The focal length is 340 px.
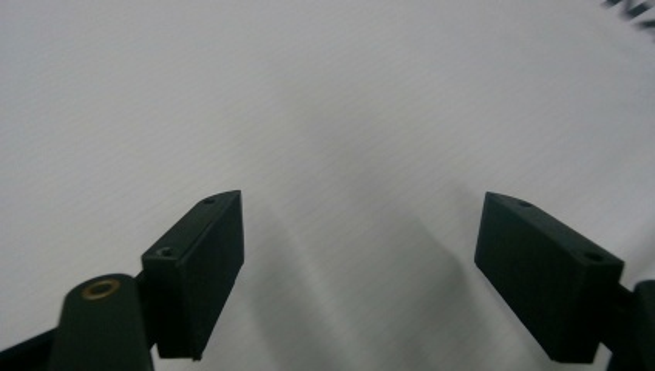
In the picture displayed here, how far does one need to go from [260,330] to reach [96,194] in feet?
0.313

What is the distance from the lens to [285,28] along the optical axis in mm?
183

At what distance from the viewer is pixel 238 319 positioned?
5.08 inches

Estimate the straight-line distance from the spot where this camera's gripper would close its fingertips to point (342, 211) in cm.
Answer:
3.6

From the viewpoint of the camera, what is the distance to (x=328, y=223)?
146 mm

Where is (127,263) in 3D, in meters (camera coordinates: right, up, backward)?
(-0.083, -0.032, -0.139)

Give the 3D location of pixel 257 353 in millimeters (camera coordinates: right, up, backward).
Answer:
(-26, -64, -128)

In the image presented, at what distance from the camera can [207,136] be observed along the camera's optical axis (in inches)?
6.30

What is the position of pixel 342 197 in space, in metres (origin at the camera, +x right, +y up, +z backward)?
(0.007, -0.005, -0.150)

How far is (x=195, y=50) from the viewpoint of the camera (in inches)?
6.98

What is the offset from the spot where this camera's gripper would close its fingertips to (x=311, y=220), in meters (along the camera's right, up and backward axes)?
(-0.016, -0.007, -0.034)

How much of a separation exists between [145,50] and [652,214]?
25.6 centimetres

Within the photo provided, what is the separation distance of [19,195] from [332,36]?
0.549 feet

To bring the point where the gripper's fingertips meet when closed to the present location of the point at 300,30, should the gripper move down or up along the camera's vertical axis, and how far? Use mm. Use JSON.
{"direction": "up", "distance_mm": 94}

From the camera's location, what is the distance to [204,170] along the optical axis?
0.154m

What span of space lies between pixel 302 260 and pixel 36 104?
0.153 meters

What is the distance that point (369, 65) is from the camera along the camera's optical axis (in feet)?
0.572

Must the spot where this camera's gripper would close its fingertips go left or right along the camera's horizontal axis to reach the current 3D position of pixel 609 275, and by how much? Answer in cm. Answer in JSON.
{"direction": "right", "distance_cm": 4.7}

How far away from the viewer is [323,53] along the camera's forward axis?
0.581 feet

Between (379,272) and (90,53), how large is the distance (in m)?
0.185

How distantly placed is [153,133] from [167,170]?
2.1 centimetres

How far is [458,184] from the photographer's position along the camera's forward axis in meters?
0.153
